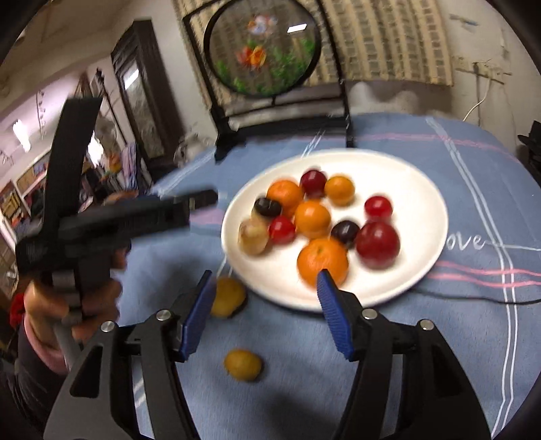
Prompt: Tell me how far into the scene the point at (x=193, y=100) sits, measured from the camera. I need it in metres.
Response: 1.277 m

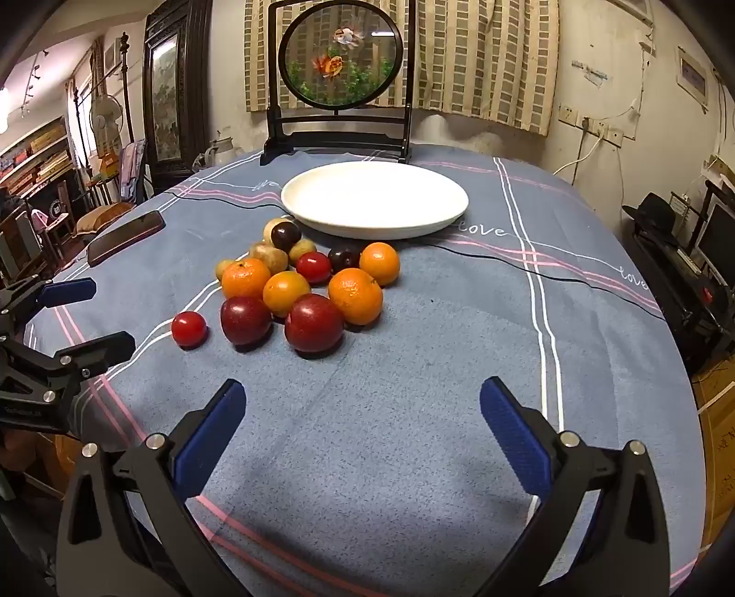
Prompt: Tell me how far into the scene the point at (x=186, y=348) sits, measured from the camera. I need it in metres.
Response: 0.196 m

